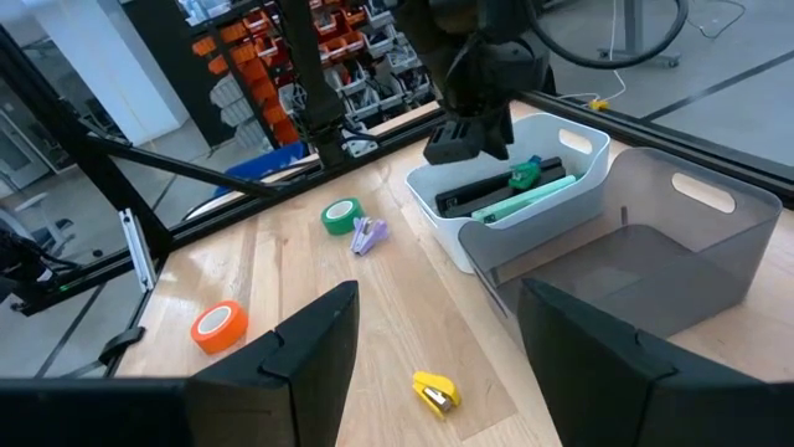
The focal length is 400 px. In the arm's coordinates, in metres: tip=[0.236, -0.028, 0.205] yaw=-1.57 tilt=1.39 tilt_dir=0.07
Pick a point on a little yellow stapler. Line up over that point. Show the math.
Little yellow stapler: at (434, 386)
Spot straight below the gripper: below the image
Offset right in the image ≈ -0.054 m
Offset up in the image ≈ 0.117 m
Image right, in the arm's axes = (cos(yaw), sin(yaw)) = (cos(-1.57), sin(-1.57)) = (0.001, -1.000)
Image up, in the arm's axes = (-sin(yaw), cos(yaw)) = (1.000, 0.001)
Move = offset right × image right + offset up × image up = -0.054 × (0.001, -1.000) + 0.117 × (1.000, 0.001) = (0.117, 0.054) m
New position = tip + move = (0.236, -0.028) + (0.117, 0.054) = (0.353, 0.026) m
Distance to move = √(0.117² + 0.054²) = 0.129 m
Lined up already (within 0.02 m)? 0.129 ≥ 0.02, so no
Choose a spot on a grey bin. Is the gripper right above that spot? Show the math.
Grey bin: at (665, 246)
Spot straight below the gripper: below the image
Offset right in the image ≈ 0.169 m
Offset up in the image ≈ 0.216 m
Image right, in the arm's axes = (cos(yaw), sin(yaw)) = (cos(-1.57), sin(-1.57)) = (0.001, -1.000)
Image up, in the arm's axes = (-sin(yaw), cos(yaw)) = (1.000, 0.001)
Move = offset right × image right + offset up × image up = 0.169 × (0.001, -1.000) + 0.216 × (1.000, 0.001) = (0.216, -0.169) m
New position = tip + move = (0.236, -0.028) + (0.216, -0.169) = (0.452, -0.197) m
Distance to move = √(0.216² + (-0.169)²) = 0.274 m
Lined up (within 0.02 m)? 0.274 ≥ 0.02, so no
